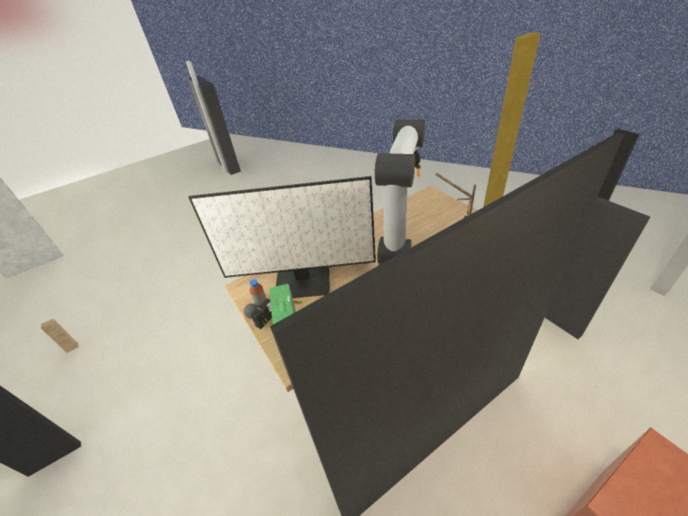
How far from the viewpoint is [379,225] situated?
5.539ft

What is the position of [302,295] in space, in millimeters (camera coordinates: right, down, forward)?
(-163, 146, 1381)

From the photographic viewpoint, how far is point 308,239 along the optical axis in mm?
1298

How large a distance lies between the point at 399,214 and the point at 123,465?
1.953 metres

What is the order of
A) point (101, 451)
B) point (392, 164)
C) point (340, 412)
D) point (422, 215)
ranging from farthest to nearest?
1. point (101, 451)
2. point (422, 215)
3. point (392, 164)
4. point (340, 412)

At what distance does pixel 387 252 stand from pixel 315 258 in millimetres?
277

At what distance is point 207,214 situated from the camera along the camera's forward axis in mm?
1208

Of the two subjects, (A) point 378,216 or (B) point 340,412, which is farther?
(A) point 378,216

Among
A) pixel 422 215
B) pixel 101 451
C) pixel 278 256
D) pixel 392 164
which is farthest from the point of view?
pixel 101 451

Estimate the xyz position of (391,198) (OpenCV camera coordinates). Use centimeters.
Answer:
(15.8, -19.7, 116.8)

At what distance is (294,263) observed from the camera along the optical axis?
1.373 meters

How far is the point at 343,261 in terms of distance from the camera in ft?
4.523

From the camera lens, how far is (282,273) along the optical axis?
1.489 m

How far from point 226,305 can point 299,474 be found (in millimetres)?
1333

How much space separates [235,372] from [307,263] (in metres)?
1.225

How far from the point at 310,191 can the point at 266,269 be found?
0.396 metres

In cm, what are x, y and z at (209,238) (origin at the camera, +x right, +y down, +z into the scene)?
(-48.5, -7.0, 127.5)

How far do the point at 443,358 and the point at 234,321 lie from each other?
1.763 m

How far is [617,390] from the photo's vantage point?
1.915 metres

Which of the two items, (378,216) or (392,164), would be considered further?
(378,216)

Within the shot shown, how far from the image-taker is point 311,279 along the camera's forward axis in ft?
4.738

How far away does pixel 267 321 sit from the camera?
130.6cm

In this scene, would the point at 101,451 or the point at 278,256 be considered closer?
the point at 278,256
